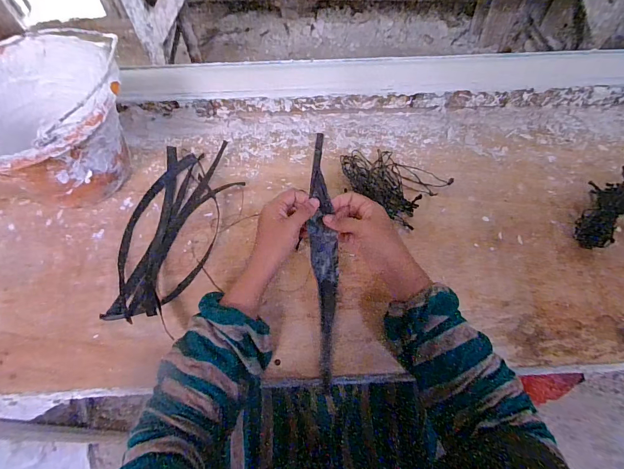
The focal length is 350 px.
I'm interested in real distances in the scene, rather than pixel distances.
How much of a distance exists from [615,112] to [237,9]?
222.9 cm

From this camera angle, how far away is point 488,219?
0.551 meters

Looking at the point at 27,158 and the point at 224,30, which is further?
the point at 224,30

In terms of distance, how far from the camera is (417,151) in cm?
62.8

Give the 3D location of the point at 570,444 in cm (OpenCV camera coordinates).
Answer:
(91.1, 74.1, 122.8)

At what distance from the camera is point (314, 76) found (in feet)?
2.187

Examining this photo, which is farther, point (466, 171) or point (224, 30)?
point (224, 30)

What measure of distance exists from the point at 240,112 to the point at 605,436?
152.1 cm

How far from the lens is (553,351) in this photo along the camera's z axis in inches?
17.81

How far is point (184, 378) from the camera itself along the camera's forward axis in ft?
1.219

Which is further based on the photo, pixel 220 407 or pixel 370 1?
pixel 370 1

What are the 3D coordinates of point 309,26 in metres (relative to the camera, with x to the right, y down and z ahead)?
(-0.017, -1.305, 2.182)

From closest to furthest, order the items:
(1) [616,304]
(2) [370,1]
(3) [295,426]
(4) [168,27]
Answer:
1. (3) [295,426]
2. (1) [616,304]
3. (4) [168,27]
4. (2) [370,1]

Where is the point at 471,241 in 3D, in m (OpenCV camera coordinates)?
(0.244, 0.011, 0.533)

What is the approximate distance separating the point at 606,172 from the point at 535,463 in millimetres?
493

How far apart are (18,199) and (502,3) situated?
95.28 inches

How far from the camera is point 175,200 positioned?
0.569m

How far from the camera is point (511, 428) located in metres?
0.358

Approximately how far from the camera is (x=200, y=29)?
222.5cm

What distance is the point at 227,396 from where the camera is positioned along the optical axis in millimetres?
392

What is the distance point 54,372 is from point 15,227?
10.25 inches

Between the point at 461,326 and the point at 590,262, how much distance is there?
0.892 feet

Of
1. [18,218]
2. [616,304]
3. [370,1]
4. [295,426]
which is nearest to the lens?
[295,426]
